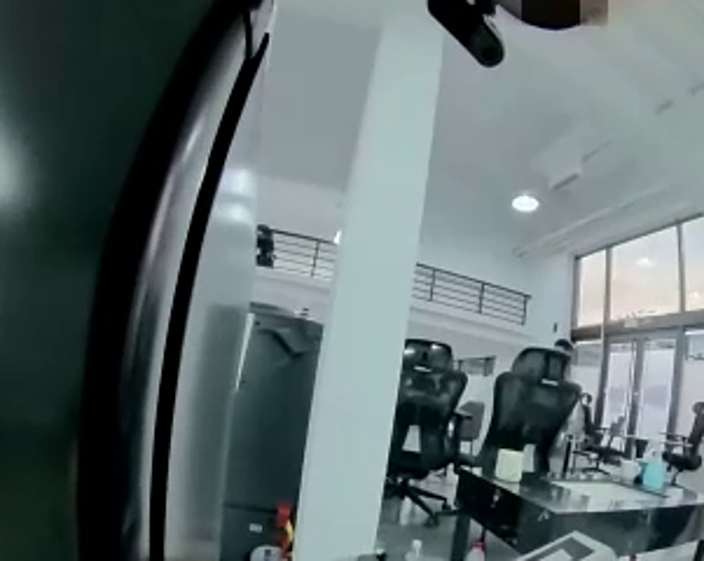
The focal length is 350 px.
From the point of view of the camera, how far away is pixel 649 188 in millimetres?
4865

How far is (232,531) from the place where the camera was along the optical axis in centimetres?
109.6

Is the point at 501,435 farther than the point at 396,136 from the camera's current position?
Yes

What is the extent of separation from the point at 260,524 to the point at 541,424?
144.1cm

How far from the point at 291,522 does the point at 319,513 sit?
0.354m

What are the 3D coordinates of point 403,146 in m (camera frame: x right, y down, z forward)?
(0.154, -0.424, 1.121)

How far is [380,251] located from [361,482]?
0.688m

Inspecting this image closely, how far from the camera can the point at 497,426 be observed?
1629mm

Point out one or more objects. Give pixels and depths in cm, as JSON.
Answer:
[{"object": "white column", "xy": [382, 307], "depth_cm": 97.5}]

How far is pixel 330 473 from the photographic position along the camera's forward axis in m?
0.931

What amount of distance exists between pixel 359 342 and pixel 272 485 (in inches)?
28.17

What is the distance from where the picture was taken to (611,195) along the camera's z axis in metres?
5.512

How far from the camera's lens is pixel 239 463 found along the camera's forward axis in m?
1.181

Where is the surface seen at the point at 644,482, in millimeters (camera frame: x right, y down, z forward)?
(1181, 731, 981)

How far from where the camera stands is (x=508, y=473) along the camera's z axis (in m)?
0.934

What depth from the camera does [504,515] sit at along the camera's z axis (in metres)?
0.782

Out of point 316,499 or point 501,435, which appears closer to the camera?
point 316,499
